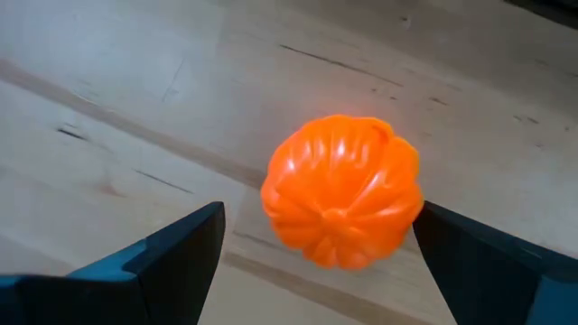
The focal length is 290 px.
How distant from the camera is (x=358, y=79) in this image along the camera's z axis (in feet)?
0.353

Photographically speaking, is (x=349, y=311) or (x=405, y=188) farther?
(x=349, y=311)

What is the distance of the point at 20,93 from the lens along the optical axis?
128 mm

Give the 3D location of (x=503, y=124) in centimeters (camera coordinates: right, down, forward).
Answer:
(7.7, -1.4, 10.5)

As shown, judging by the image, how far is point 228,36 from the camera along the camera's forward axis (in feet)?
0.358

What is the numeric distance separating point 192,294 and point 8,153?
0.422 ft

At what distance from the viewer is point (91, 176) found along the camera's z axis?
0.445 ft

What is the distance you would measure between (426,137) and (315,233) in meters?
0.057

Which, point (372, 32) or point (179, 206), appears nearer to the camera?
point (372, 32)

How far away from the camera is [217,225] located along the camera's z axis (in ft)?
0.321

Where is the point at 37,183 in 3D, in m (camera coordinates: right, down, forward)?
(-0.124, 0.010, 0.141)

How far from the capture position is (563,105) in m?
0.101

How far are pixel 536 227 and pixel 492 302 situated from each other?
0.067 m

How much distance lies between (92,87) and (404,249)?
5.87 inches

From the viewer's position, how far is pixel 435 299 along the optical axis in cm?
13.0

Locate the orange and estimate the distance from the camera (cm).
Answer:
[342, 191], 8.7 cm

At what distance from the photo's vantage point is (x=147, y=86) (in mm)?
119
